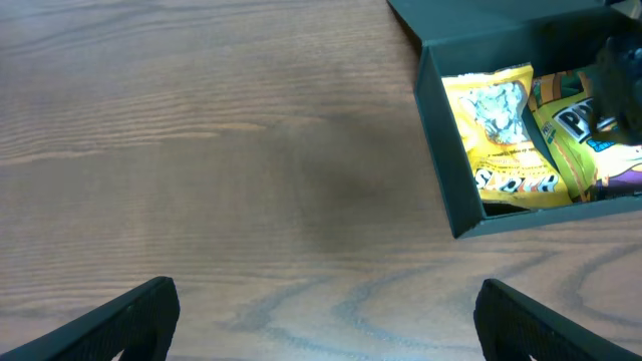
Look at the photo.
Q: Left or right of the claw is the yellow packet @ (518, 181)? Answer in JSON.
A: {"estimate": "right"}
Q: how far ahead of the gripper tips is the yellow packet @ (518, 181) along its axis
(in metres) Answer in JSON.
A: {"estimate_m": 0.204}
